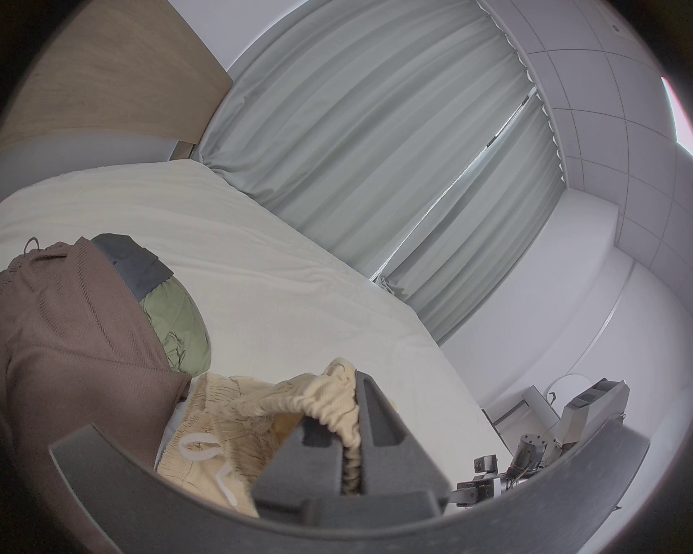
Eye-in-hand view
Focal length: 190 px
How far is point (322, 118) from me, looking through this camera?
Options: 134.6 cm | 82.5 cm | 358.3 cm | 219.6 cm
82.5 cm

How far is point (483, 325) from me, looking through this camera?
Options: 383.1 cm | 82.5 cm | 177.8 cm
177.8 cm

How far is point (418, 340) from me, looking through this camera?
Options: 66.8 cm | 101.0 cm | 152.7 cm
101.0 cm

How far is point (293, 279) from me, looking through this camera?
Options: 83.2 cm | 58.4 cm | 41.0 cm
58.4 cm

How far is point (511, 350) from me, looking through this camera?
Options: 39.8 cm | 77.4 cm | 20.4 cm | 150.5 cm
150.5 cm

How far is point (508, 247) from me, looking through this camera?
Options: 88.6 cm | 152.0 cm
152.0 cm

